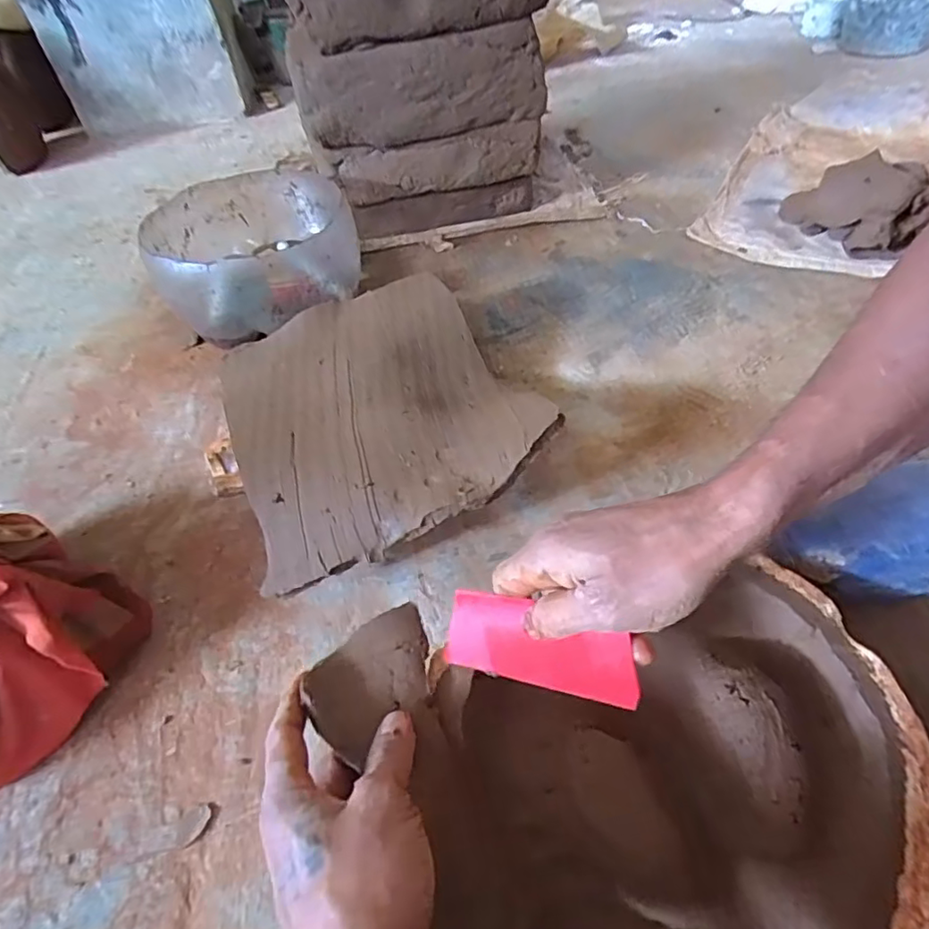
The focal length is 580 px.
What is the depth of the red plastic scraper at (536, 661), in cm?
32.8
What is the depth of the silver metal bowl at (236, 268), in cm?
71.3
